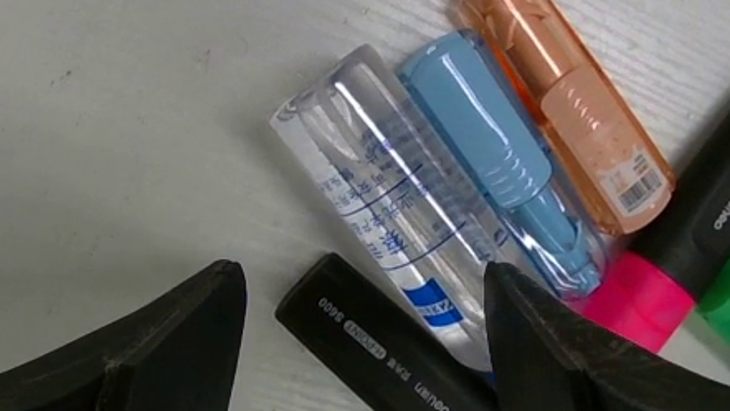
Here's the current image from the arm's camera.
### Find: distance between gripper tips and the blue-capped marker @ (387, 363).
0.035 m

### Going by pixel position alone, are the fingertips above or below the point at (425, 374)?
above

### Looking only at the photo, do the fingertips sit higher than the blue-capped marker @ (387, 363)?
yes

